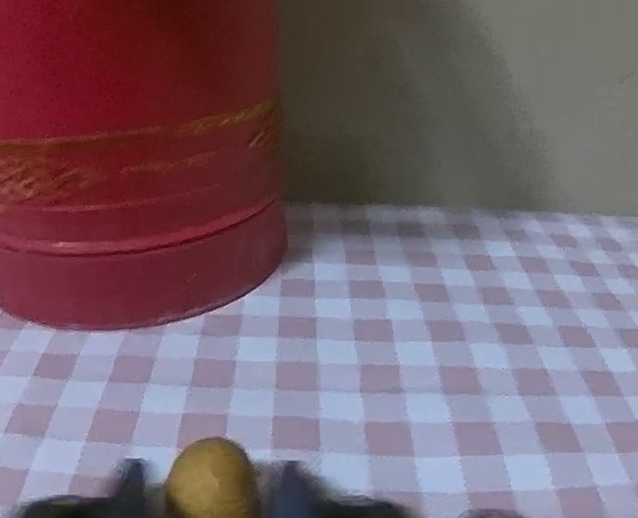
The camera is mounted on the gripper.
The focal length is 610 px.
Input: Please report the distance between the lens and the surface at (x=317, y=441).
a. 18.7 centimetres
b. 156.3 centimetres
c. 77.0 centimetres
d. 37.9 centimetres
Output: a.
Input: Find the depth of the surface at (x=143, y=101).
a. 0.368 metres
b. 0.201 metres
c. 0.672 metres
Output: b.
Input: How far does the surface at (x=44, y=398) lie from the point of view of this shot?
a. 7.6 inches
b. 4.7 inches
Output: a.
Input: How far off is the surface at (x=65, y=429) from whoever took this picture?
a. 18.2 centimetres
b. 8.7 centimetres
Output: a.
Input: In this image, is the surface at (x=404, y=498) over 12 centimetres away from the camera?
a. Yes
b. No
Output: a.
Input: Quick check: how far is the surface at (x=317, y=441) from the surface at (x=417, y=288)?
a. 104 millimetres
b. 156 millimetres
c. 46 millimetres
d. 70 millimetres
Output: a.
